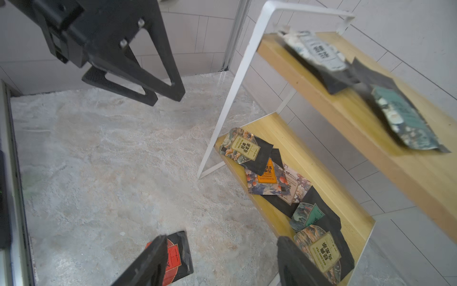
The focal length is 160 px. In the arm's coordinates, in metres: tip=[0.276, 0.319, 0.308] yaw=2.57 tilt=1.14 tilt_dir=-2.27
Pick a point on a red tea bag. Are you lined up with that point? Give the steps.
Red tea bag: at (179, 254)
Spot straight below the gripper: (182, 271)
Error right in the image ≈ -0.010 m
Error up in the image ≈ 0.026 m
Image right, in the arm's axes = (cos(yaw), sin(yaw)) = (cos(2.57), sin(2.57)) = (-0.841, 0.541)
Image up, in the arm's axes = (-sin(yaw), cos(yaw)) = (-0.541, -0.841)
Move = error right · image right + error up · image up = -0.010 · (-0.841, 0.541) + 0.026 · (-0.541, -0.841) = (-0.006, -0.027) m
Target = tip + move = (0.276, 0.319) + (-0.006, -0.027) = (0.270, 0.292) m
Distance to move = √((-0.006)² + (-0.027)²) = 0.028 m
Lined up (within 0.02 m)? 0.028 ≥ 0.02, so no
